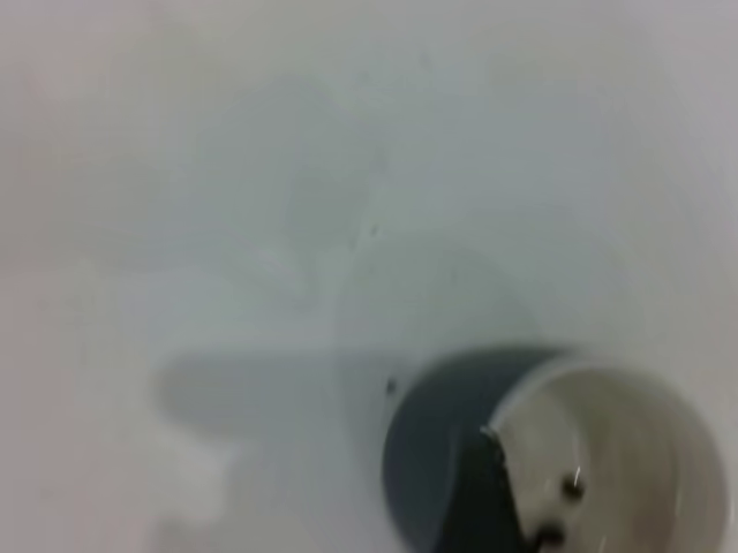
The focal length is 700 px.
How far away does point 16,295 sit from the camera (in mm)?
241

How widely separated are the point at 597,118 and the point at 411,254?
112 mm

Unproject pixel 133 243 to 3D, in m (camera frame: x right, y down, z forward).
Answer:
(-0.082, -0.014, 0.253)

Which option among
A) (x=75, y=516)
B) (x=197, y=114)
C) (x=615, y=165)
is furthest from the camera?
(x=615, y=165)

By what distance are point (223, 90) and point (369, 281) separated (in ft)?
0.30

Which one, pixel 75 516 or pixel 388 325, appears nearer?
pixel 75 516

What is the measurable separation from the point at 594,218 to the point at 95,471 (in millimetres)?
223

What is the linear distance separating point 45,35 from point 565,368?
0.762 feet

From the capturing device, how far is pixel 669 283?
1.021 feet

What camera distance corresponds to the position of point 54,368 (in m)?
0.24

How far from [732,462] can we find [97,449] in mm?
258

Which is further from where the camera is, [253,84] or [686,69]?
[686,69]

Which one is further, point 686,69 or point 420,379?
point 686,69

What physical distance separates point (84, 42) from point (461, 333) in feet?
0.59

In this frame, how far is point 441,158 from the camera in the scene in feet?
0.96

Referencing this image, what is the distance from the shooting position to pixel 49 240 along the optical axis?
24.5cm

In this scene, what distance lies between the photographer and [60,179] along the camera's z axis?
0.25 m

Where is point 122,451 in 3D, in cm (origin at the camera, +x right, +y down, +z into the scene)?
(-8.2, 5.8, 24.2)

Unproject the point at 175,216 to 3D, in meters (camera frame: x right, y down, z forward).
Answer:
(-0.069, -0.024, 0.258)

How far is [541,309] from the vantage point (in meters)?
0.29

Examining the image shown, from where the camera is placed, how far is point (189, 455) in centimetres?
24.8

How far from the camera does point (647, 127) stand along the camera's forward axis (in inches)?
12.70

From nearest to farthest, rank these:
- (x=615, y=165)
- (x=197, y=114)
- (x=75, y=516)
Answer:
(x=75, y=516) → (x=197, y=114) → (x=615, y=165)
